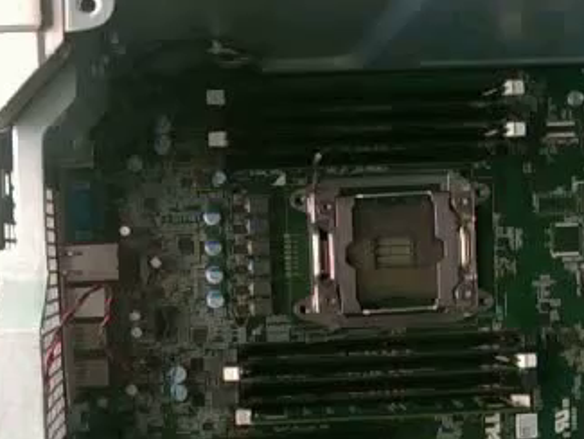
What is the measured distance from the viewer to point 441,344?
36.7 centimetres

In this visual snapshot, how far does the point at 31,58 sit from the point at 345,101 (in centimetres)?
19.2

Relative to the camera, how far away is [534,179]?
1.250ft

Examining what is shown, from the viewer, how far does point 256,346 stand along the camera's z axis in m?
0.353

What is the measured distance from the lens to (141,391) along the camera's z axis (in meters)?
0.348

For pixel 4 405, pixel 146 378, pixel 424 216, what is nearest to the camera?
pixel 4 405

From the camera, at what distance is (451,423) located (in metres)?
0.370

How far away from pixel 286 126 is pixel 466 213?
10.1 centimetres

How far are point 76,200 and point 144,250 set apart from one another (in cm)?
4.2

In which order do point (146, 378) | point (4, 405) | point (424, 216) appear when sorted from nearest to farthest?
1. point (4, 405)
2. point (146, 378)
3. point (424, 216)

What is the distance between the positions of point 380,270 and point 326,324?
0.127ft

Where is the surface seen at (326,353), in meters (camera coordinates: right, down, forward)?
(0.017, 0.068, 0.359)

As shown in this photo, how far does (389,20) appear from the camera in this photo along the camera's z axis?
0.296 metres

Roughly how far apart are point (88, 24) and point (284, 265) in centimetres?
18.1

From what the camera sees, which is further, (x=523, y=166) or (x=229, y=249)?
(x=523, y=166)

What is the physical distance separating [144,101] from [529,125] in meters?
0.197

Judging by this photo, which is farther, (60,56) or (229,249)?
(229,249)

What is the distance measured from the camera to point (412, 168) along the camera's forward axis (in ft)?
1.218

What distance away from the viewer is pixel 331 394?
35.7 cm

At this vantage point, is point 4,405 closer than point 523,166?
Yes

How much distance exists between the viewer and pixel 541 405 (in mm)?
376

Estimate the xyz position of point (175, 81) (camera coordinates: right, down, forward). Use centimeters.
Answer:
(-5.8, -6.7, 34.8)

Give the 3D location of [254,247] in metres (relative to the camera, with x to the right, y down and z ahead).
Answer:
(-0.019, 0.014, 0.354)
